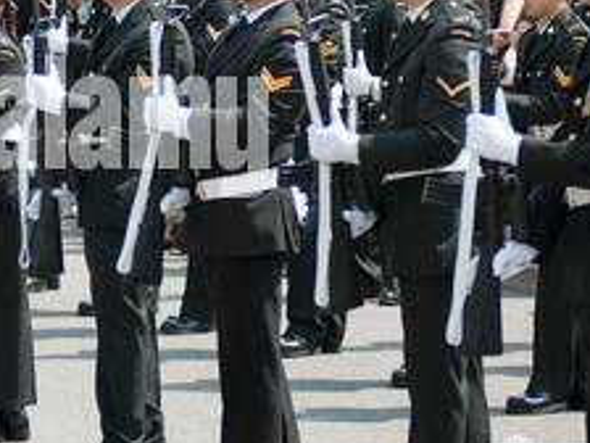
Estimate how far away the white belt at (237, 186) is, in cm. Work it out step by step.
Endpoints: (195, 193), (278, 180)
Actual size ≈ 29.2 cm
Size in the image = √((278 − 195)² + (193 − 180)²) = 84 px
Focal length ≈ 2350 px
Depth = focal length × actual size / size in the image = 2350 × 29.2 / 84 = 816.9 cm
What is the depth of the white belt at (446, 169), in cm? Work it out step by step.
Endpoints: (384, 182), (472, 155)
Actual size ≈ 30.6 cm
Size in the image = √((472 − 384)² + (182 − 155)²) = 92 px
Depth = focal length × actual size / size in the image = 2350 × 30.6 / 92 = 781.6 cm
